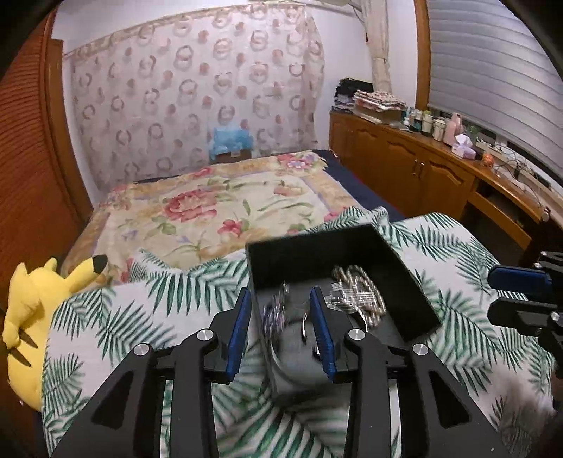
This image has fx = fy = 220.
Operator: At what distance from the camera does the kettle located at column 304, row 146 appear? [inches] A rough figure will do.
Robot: not in frame
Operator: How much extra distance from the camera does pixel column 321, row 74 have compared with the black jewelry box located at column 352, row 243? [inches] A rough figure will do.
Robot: ~53 inches
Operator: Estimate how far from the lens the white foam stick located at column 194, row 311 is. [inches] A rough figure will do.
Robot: white foam stick not visible
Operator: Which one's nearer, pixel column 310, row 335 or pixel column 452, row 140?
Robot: pixel column 310, row 335
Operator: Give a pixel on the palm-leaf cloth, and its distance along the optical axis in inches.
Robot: column 457, row 282, 8 inches
